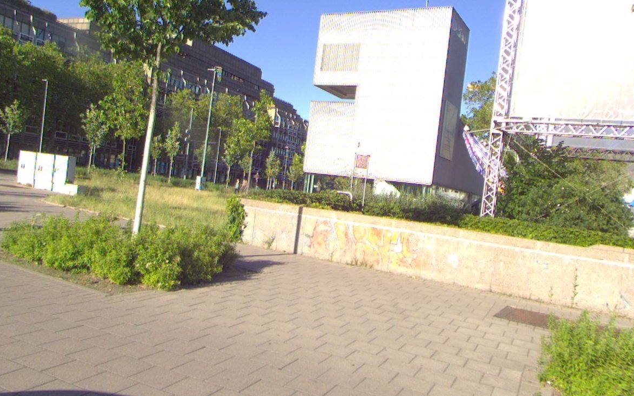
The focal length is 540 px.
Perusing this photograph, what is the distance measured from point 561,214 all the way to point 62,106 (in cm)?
6857

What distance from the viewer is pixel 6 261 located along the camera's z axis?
6.83 m

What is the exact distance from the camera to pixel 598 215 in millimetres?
14701

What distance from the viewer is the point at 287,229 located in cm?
1078

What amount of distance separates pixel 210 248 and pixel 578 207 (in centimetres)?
1161

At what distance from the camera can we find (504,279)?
8.74 meters

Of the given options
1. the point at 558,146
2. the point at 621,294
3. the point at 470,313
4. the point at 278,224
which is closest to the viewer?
the point at 470,313

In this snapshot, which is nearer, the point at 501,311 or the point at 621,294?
the point at 501,311

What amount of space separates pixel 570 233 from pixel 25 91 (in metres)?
65.7

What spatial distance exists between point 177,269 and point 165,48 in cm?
319

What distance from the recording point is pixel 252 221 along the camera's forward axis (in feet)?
36.8

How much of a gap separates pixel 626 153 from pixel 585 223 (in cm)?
516

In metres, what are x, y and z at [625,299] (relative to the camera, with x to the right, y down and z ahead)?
(4.54, 1.43, 7.90)

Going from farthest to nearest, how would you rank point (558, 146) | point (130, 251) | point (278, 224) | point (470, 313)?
point (558, 146)
point (278, 224)
point (470, 313)
point (130, 251)

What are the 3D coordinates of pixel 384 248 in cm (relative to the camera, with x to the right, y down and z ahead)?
(123, 89, 976)

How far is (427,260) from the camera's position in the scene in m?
9.39

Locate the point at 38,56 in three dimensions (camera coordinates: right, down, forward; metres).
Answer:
(-32.71, -15.97, 62.92)

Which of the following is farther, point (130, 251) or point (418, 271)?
point (418, 271)

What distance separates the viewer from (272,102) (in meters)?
40.6

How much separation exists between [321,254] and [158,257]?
4.44 metres

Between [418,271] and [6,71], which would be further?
[6,71]

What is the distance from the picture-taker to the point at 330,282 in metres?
7.92

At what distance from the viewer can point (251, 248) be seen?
10.6m
